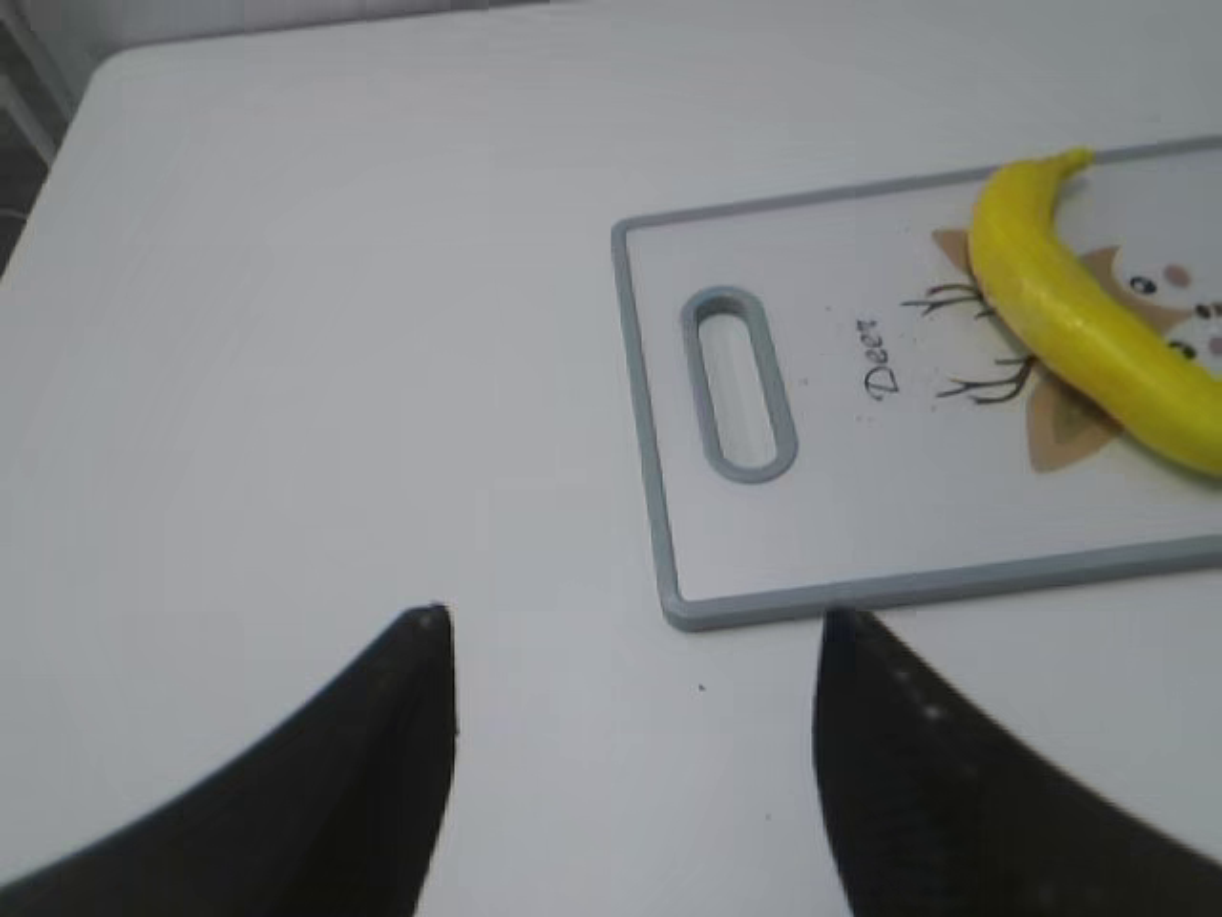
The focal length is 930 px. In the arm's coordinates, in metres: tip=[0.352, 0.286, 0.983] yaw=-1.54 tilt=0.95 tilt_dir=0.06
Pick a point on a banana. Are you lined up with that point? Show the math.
Banana: at (1089, 339)
Spot straight below the gripper: (645, 914)
Offset right in the picture ≈ 0.181 m
Offset up in the picture ≈ 0.207 m
Picture right, in the arm's axes = (cos(yaw), sin(yaw)) = (cos(-1.54), sin(-1.54)) = (0.031, -1.000)
Picture up, in the arm's axes = (-sin(yaw), cos(yaw)) = (1.000, 0.031)
Move = offset right × picture right + offset up × picture up = 0.181 × (0.031, -1.000) + 0.207 × (1.000, 0.031) = (0.213, -0.175) m
New position = tip + move = (0.352, 0.286) + (0.213, -0.175) = (0.565, 0.111) m
Length of the move = √(0.213² + (-0.175)²) = 0.276 m
Lined up (within 0.02 m)? 0.276 ≥ 0.02, so no
